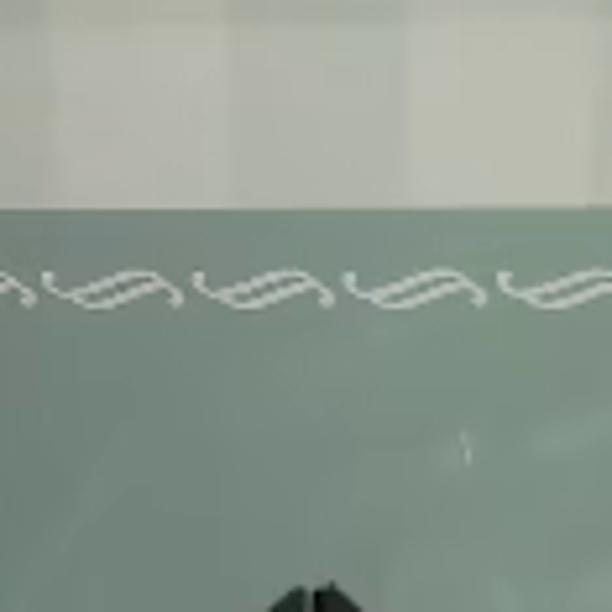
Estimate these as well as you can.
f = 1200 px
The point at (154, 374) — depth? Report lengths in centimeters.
Depth: 31.1 cm.
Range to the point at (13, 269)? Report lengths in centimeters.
Somewhere near 30.8 cm.
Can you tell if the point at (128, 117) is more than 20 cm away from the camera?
Yes
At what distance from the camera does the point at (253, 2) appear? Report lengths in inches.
Around 11.4 in.
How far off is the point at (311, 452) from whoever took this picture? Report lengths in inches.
Looks like 12.3 in.
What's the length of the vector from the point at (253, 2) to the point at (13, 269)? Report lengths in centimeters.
Estimated: 9.0 cm.
